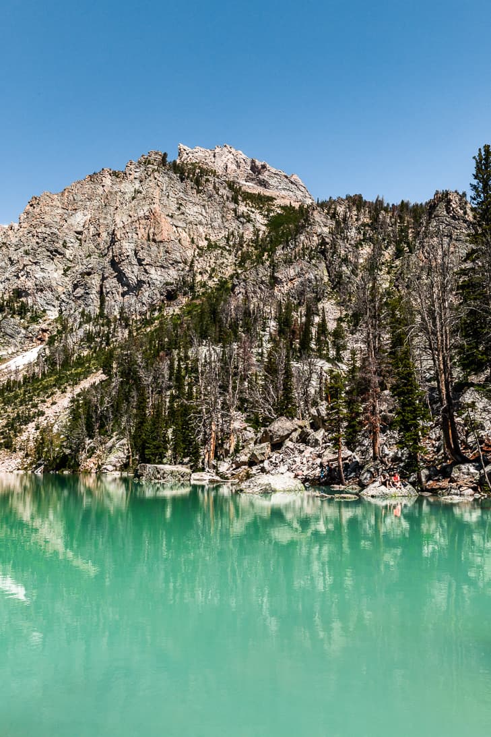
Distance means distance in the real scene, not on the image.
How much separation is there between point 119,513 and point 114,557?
1402cm

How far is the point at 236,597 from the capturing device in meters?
13.9

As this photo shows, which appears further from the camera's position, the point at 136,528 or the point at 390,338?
the point at 390,338

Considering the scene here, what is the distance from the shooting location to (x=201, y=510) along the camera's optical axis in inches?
1323

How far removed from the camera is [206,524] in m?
27.4

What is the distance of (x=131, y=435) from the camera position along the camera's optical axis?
244 feet

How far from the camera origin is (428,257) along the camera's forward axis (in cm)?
3819

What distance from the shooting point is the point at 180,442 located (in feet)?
212

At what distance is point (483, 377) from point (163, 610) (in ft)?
142

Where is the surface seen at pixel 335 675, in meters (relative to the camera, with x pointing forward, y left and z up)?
(8.83, -1.71, -5.85)

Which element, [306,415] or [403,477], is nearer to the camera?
[403,477]

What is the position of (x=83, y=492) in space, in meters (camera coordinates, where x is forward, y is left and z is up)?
(49.47, 17.24, -13.22)

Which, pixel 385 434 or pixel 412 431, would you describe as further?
pixel 385 434

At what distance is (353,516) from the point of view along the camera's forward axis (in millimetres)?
27422

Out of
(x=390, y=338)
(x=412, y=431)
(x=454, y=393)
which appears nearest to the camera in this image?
(x=412, y=431)

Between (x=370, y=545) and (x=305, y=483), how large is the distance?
80.6ft

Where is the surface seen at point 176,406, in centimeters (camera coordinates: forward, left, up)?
(7581, 1134, -628)

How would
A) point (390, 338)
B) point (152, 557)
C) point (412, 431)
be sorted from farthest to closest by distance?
point (390, 338), point (412, 431), point (152, 557)

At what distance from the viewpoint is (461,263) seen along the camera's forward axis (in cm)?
3991

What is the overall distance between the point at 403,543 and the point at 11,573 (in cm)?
1614

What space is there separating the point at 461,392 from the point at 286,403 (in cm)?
2670

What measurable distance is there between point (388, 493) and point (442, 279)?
16.7m

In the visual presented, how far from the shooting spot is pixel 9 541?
24.7 metres
